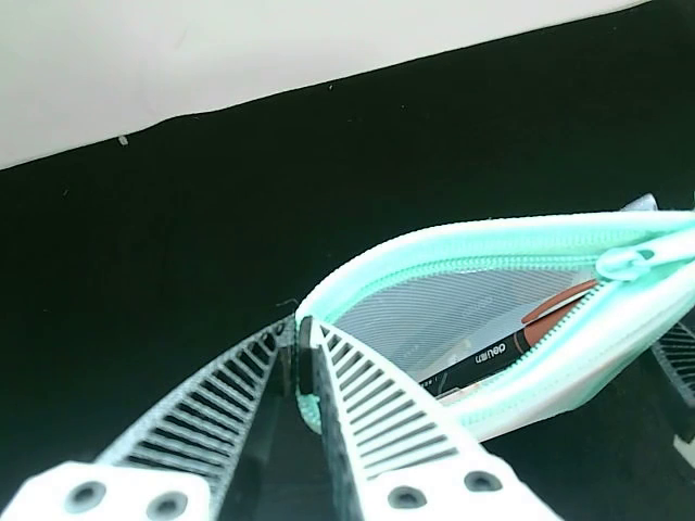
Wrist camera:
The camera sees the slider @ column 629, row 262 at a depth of 13.8cm.
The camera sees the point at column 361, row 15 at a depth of 26.0cm.
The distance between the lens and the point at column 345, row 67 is 26.1cm.
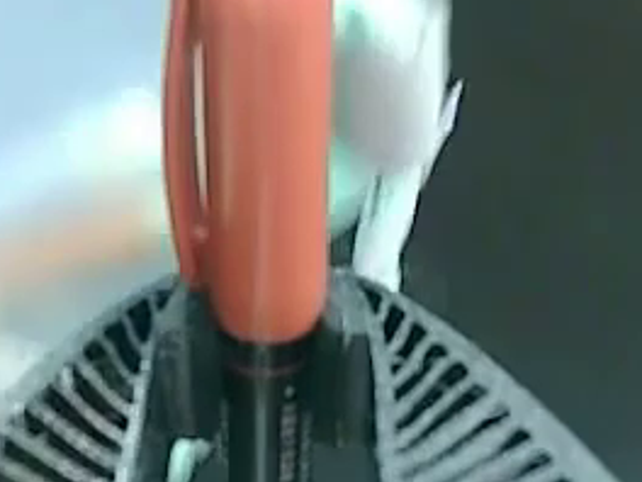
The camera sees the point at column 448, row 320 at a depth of 33.7cm.
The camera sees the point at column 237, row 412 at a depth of 13.5cm.
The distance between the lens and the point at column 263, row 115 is 11.0cm.
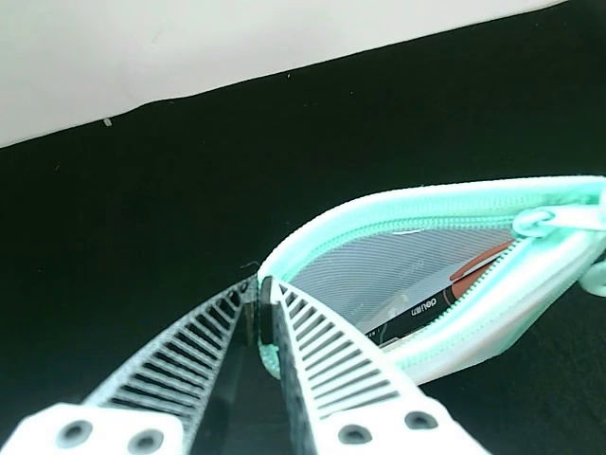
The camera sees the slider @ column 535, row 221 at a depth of 13.4cm.
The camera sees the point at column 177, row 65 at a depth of 27.7cm.
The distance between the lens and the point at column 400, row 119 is 25.8cm.
